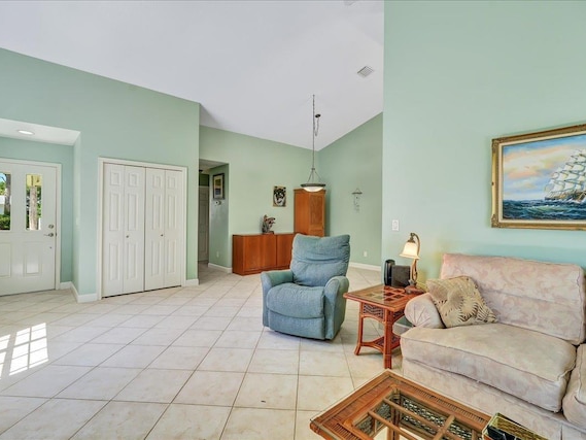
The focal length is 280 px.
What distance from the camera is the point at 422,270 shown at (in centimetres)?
289

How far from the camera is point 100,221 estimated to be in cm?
404

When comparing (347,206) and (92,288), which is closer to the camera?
(92,288)

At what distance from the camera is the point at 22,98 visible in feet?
11.5

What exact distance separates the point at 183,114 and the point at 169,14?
1.76 m

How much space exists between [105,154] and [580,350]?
209 inches

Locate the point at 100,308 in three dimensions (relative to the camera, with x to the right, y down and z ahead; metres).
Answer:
(-2.57, 1.18, 3.71)

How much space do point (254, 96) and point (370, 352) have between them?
435cm

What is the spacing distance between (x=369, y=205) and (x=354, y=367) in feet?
15.4

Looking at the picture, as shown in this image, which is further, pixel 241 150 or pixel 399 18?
pixel 241 150

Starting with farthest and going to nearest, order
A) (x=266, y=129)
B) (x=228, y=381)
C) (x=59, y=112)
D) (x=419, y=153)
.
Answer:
(x=266, y=129) → (x=59, y=112) → (x=419, y=153) → (x=228, y=381)

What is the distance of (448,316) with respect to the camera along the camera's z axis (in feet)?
6.63

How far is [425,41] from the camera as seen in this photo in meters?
2.84

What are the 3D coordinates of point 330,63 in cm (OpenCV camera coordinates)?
(58, -246, 442)

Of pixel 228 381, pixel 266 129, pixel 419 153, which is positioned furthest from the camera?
pixel 266 129

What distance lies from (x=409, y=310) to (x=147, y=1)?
3933 millimetres

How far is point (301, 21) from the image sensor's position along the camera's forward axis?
3521 mm

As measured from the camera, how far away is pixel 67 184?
4670mm

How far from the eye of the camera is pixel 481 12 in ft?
8.21

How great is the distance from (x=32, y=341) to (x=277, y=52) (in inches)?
175

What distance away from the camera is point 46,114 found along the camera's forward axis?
365 centimetres

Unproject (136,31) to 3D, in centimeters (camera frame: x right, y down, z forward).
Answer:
(-186, -223, 330)

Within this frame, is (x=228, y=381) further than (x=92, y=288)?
No
